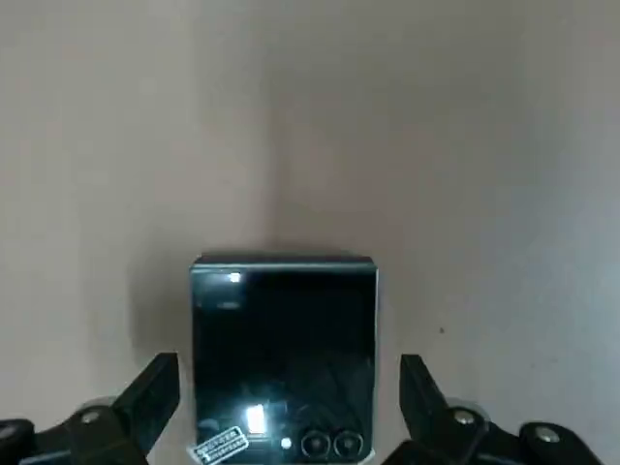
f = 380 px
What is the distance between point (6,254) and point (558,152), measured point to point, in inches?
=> That's roughly 9.0 inches.
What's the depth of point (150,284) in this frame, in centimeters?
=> Depth: 15.5 centimeters.
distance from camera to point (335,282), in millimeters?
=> 144 millimeters, roughly.
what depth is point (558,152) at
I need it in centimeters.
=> It's about 15.3 centimeters away.
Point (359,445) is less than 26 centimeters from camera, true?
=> yes
